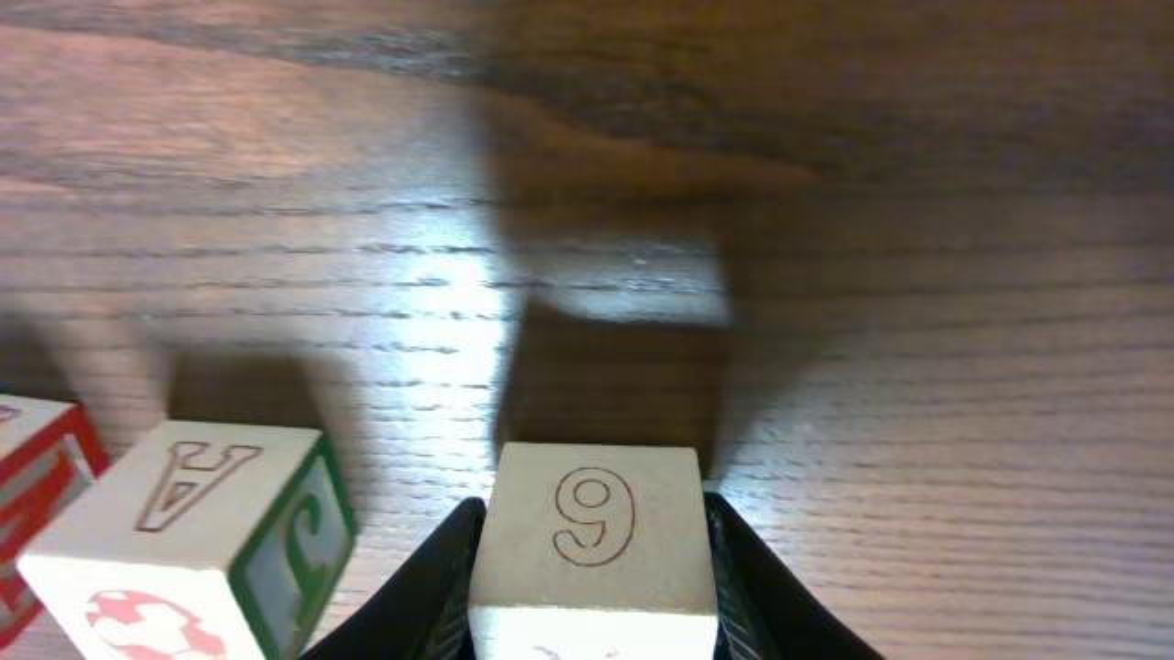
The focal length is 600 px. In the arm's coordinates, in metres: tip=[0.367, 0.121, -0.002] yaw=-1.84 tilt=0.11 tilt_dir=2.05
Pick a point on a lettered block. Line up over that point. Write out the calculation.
Lettered block: at (50, 450)
Where the gripper would land: (586, 496)
Offset right in the image ≈ -0.091 m
Offset up in the image ≈ 0.009 m
Image right, in the arm's axes = (cos(yaw), sin(yaw)) = (cos(-1.84), sin(-1.84)) = (-0.266, -0.964)
Image up, in the arm's axes = (-sin(yaw), cos(yaw)) = (0.964, -0.266)
Move = offset right × image right + offset up × image up = -0.091 × (-0.266, -0.964) + 0.009 × (0.964, -0.266) = (0.033, 0.085) m
New position = tip + move = (0.367, 0.121) + (0.033, 0.085) = (0.400, 0.206) m
Distance to move = √(0.033² + 0.085²) = 0.091 m
Lined up already (within 0.02 m)? 0.091 ≥ 0.02, so no
